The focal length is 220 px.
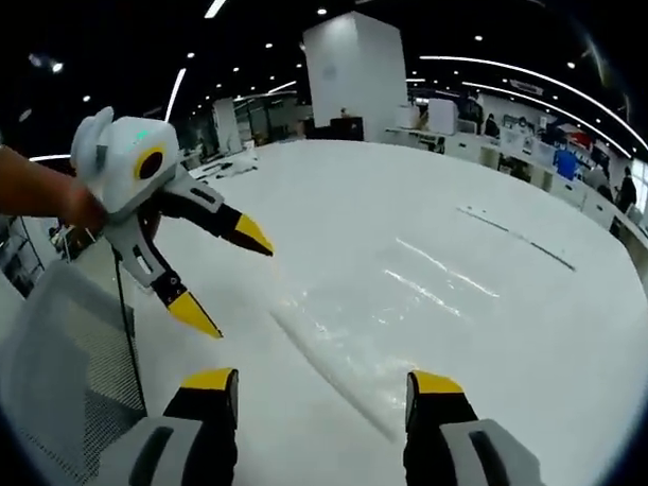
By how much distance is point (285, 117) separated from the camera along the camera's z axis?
16.049 feet

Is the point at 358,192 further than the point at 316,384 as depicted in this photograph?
Yes

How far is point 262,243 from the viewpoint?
0.603ft

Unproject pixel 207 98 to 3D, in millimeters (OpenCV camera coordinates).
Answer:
(-2738, -3567, 4013)

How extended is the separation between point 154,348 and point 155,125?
0.230 m

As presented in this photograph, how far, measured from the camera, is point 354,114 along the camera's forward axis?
221.1 centimetres

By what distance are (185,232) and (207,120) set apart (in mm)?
5456

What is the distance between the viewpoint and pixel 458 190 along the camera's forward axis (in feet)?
1.611

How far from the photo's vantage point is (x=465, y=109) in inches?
106.88

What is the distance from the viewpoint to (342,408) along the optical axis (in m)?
0.135

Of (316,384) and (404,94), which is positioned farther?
(404,94)

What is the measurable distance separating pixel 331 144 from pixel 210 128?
475.7 cm

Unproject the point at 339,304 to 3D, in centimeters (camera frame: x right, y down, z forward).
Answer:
(1.7, 6.3, 22.7)

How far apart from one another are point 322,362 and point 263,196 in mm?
450

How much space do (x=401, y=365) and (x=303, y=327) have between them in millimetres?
99

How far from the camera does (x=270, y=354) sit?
0.181 meters

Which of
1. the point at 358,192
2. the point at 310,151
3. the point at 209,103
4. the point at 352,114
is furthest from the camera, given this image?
the point at 209,103

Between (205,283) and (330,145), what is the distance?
3.627 ft

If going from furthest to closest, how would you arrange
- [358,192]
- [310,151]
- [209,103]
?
[209,103]
[310,151]
[358,192]

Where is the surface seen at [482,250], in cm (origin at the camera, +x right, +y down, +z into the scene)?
(24.0, 0.6, 28.0)

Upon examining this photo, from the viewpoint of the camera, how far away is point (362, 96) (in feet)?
6.685

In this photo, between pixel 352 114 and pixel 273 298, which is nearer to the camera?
pixel 273 298

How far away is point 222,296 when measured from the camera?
0.251 meters
